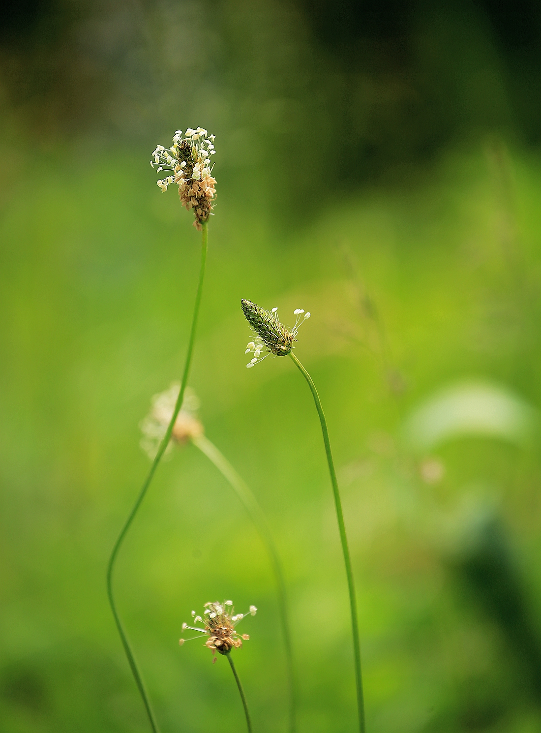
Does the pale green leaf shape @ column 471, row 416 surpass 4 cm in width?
No
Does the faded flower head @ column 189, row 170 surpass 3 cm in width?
No
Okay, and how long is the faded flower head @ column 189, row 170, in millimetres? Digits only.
22
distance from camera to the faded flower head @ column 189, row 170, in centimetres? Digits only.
15.5
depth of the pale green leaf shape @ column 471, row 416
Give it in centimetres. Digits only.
27.6
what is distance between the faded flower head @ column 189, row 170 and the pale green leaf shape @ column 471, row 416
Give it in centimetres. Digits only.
16.5
